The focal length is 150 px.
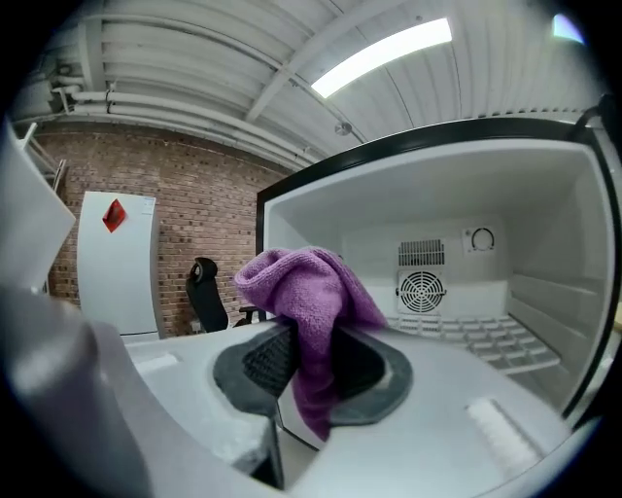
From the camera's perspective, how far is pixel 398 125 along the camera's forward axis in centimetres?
150.7

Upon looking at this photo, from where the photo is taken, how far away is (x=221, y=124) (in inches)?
43.00

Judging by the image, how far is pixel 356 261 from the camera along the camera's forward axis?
0.301 meters

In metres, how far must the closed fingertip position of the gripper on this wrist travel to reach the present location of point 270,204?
0.136

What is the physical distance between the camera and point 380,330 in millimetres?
77

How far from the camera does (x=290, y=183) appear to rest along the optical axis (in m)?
0.163

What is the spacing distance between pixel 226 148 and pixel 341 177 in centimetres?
201.3

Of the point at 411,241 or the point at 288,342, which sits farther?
the point at 411,241

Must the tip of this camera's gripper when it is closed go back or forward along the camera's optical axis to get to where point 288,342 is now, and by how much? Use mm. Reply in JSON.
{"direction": "back", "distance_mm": 27}

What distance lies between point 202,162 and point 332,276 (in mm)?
1902

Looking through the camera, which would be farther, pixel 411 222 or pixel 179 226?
pixel 179 226

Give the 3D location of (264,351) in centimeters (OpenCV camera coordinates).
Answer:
(-2.4, 5.2, 6.2)

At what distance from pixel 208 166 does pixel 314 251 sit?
186.6 cm

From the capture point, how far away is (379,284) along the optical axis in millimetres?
266

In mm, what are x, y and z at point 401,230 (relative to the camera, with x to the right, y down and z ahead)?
(159, -29, 243)

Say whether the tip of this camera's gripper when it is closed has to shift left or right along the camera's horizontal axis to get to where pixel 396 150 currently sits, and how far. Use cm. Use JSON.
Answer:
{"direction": "right", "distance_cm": 6.8}

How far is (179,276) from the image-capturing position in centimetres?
107.6

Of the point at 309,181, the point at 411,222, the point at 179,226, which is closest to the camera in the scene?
the point at 309,181

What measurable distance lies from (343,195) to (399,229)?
0.524ft

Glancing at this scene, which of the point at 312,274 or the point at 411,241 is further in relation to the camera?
the point at 411,241

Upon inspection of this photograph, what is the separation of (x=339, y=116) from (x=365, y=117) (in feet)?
1.110

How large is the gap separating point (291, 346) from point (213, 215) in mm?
1672

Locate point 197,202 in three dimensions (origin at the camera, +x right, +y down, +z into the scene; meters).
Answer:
(-1.172, -0.438, 1.226)

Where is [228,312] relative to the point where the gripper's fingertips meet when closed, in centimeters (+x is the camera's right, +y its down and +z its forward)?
(-91.4, 66.8, 127.6)

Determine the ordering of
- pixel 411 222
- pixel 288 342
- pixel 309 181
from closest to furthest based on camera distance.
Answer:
pixel 288 342, pixel 309 181, pixel 411 222

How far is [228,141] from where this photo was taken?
1335 mm

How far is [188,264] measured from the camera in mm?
1144
